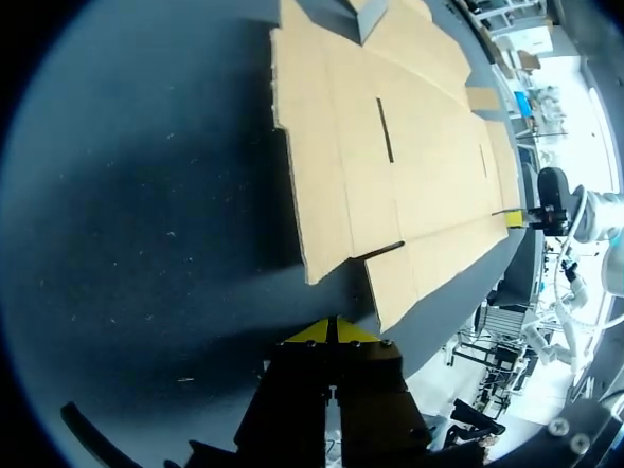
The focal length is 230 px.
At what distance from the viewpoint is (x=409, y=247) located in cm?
12.7

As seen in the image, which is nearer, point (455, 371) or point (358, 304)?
point (358, 304)

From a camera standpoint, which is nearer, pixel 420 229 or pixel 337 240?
pixel 337 240

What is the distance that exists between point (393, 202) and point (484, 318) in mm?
1860

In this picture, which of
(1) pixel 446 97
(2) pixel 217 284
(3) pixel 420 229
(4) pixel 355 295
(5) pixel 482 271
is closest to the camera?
(2) pixel 217 284

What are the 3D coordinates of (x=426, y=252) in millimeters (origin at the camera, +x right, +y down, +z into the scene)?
(76, 12, 135)

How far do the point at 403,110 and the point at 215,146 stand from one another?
12.4 centimetres

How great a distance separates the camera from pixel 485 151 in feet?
0.71

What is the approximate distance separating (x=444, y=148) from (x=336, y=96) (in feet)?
0.38

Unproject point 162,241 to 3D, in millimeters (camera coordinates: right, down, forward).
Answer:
(-54, 2, 67)

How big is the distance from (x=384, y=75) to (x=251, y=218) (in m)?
0.13

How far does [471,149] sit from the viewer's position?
190 millimetres

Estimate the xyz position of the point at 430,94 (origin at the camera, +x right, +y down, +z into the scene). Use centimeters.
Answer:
(10.2, -12.7, 15.0)

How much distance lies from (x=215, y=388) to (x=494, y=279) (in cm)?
33.9

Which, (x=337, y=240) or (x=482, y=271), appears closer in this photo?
(x=337, y=240)

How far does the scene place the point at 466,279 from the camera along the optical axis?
17.7 cm

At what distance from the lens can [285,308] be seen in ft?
0.29

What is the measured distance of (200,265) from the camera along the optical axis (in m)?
0.07

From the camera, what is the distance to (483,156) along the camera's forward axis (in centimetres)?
21.0

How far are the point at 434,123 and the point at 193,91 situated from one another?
0.576 feet

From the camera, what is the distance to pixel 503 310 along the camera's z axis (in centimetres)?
124.9

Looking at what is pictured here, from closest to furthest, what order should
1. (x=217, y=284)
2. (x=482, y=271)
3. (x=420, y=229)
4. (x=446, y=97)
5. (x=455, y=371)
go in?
1. (x=217, y=284)
2. (x=420, y=229)
3. (x=446, y=97)
4. (x=482, y=271)
5. (x=455, y=371)

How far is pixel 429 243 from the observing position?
139mm
